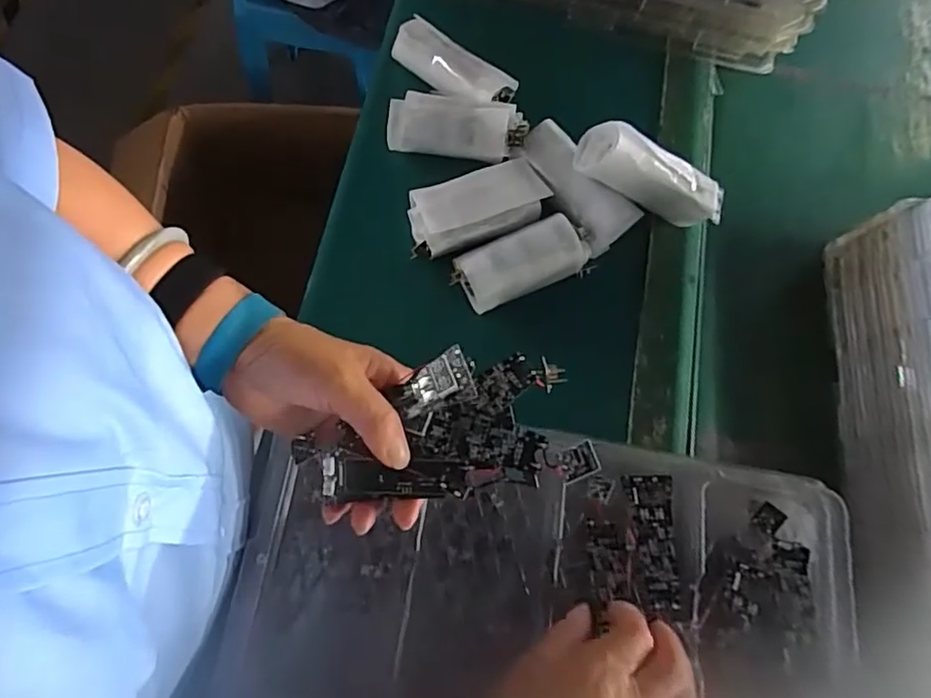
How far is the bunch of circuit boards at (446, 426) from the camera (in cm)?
33.5
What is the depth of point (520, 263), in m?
0.522
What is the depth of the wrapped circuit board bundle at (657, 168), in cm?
54.6
